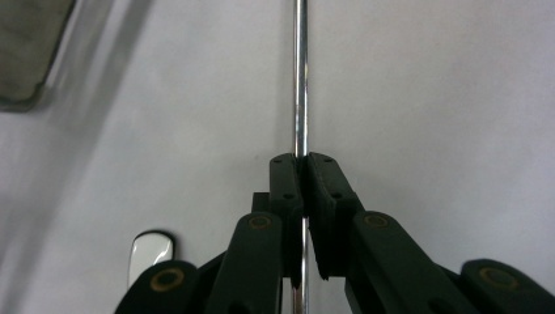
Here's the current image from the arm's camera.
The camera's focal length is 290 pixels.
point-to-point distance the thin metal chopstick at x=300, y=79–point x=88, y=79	83 mm
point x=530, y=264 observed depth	121 mm
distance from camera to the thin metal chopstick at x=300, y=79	111 mm
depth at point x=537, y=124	114 mm
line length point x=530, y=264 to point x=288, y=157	116 mm
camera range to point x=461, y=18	109 mm
